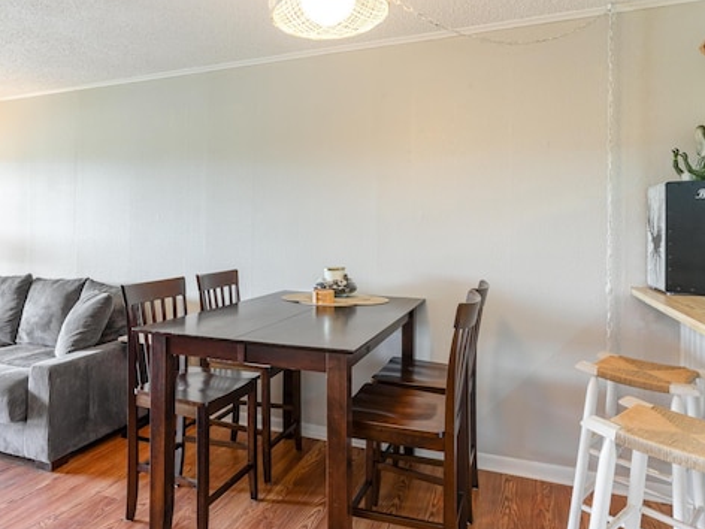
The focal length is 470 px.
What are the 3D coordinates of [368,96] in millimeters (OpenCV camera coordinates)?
(88, -992, 2727)

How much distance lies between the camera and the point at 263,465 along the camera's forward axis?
2.33 meters

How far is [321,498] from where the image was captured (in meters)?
2.21

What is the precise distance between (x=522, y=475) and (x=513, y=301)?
2.96ft

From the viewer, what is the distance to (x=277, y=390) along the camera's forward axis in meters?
3.00

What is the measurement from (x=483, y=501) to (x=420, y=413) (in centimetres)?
85

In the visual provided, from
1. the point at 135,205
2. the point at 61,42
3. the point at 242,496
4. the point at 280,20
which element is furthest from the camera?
the point at 135,205

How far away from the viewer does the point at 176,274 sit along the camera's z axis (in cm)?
320

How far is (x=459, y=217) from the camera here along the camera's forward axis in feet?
8.49

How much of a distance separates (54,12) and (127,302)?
5.21ft

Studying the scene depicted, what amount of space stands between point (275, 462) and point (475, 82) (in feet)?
7.63

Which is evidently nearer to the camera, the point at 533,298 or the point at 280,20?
the point at 280,20

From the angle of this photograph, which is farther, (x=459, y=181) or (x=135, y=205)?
(x=135, y=205)

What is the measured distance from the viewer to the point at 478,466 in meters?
2.59

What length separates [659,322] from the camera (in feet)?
7.70

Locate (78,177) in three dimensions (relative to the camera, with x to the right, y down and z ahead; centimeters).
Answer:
(-211, -67, 343)

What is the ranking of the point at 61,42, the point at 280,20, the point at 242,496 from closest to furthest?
the point at 280,20 → the point at 242,496 → the point at 61,42

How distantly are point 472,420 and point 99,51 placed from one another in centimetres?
298

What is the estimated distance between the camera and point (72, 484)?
225 centimetres

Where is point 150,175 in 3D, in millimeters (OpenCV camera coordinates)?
(-1456, -639, 3240)

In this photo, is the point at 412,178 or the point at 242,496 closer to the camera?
the point at 242,496

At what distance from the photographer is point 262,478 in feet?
7.75

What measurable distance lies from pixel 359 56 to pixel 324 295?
1.44m
